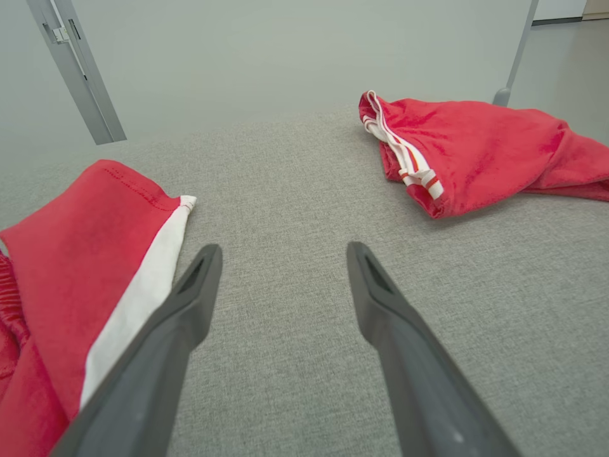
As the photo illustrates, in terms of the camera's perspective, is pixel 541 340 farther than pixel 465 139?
No

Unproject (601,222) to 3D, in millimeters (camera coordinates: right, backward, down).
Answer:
(219, -247, -4)

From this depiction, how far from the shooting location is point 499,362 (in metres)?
0.170

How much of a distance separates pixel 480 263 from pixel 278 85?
2.059ft

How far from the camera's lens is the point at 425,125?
12.47 inches

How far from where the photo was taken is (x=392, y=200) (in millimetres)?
261

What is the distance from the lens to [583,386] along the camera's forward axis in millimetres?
162

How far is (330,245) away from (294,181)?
8.7 centimetres

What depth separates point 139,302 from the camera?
0.573 ft

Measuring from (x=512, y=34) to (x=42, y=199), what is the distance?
39.29 inches

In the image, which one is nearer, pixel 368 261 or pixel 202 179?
pixel 368 261

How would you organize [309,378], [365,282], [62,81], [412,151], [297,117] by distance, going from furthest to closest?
[62,81]
[297,117]
[412,151]
[309,378]
[365,282]

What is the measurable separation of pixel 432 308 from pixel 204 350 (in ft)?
0.439

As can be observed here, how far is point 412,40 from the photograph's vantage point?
2.371 feet

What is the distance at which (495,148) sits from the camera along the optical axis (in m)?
0.270

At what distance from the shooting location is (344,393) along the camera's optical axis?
0.519ft

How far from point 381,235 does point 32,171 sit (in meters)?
0.399

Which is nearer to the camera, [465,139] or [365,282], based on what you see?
[365,282]

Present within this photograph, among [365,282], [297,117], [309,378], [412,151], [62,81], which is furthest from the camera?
[62,81]

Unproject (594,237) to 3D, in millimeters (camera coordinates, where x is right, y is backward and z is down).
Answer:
(203, -235, 6)

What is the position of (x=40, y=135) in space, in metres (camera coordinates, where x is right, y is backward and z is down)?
(-0.594, -0.633, -0.210)

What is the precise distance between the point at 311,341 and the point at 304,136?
0.253 metres

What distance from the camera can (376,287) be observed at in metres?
0.087
